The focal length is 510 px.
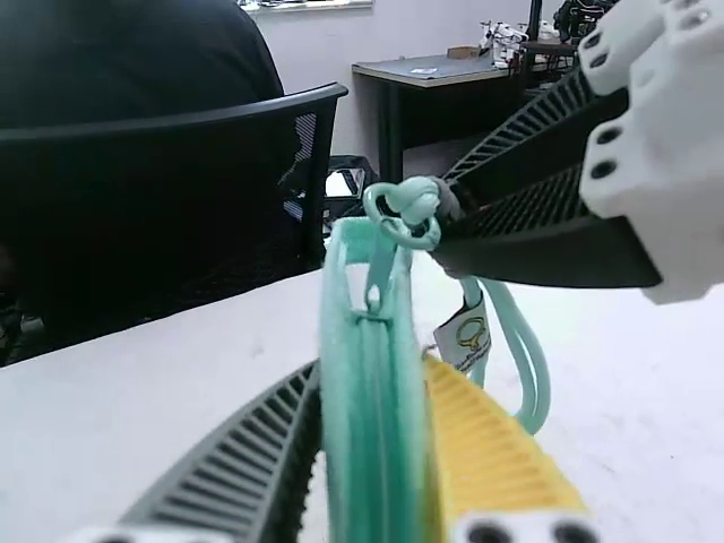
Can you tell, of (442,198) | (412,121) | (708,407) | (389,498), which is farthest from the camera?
(412,121)

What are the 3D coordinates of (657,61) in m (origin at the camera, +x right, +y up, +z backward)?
(0.056, 0.040, -0.098)

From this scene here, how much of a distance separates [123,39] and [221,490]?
729 millimetres

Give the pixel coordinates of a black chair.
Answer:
(171, 126)

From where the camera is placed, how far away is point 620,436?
1.101 ft

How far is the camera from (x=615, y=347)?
411 millimetres

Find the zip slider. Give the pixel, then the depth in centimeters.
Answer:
(373, 299), 13.5 centimeters

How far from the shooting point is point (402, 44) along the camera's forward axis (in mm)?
2317

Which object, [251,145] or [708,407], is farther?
[251,145]

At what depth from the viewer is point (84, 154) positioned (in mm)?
558

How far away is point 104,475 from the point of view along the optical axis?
33.9 cm

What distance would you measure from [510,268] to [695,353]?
1.185ft

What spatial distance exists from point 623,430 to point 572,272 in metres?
0.278

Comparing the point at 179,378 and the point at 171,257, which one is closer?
the point at 179,378

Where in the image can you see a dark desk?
(453, 79)

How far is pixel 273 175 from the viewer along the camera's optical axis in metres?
0.726

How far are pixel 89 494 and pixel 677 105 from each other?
1.221 ft

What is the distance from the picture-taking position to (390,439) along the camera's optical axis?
0.112m

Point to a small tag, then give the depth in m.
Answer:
[466, 333], 0.188 m

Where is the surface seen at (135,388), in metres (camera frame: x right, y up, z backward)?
(-0.183, -0.095, -0.413)

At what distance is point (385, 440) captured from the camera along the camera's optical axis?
0.368 ft
